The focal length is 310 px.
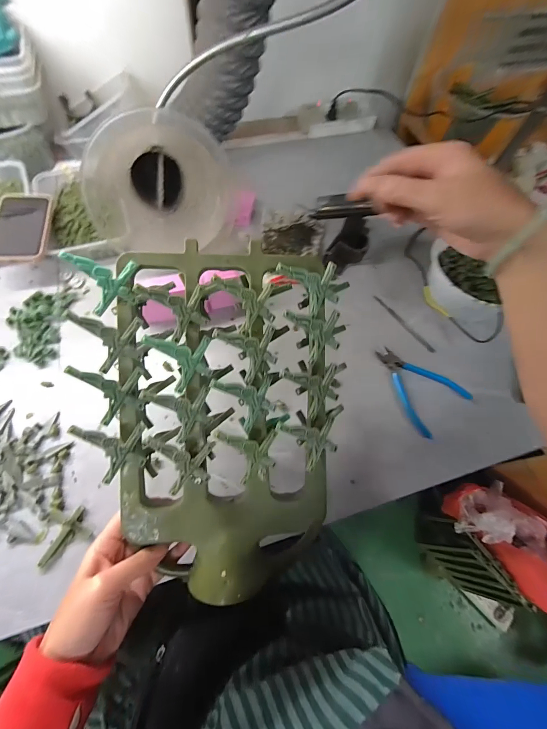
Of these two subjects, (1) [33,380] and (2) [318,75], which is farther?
(2) [318,75]

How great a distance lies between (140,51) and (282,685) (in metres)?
1.109

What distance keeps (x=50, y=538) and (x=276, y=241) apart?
1.868 feet

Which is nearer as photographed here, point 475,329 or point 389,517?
point 475,329

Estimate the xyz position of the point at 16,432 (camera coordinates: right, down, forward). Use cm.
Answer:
(-34.9, 9.2, 42.7)

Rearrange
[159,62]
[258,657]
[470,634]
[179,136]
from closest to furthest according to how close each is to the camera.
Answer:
1. [258,657]
2. [179,136]
3. [159,62]
4. [470,634]

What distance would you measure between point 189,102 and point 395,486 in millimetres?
722

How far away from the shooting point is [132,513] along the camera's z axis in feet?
1.002

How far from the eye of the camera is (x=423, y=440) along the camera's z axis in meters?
0.442

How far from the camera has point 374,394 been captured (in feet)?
1.560

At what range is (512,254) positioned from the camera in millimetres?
255

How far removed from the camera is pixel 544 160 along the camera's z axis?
2.445 ft

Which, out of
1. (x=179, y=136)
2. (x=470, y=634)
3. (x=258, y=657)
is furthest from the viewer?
(x=470, y=634)

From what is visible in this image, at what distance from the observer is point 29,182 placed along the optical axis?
1.927ft

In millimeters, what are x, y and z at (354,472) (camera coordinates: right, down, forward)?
(108, 144, 419)

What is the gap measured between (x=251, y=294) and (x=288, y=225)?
39.7 cm

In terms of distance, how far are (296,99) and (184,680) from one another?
1.108m

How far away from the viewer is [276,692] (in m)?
0.309

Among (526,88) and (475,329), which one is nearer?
(475,329)

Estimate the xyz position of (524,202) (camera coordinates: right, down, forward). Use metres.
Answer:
(0.185, -0.119, 0.231)

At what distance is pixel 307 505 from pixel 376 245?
20.55 inches

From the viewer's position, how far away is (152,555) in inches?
12.16

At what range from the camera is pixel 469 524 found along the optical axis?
71.3 centimetres
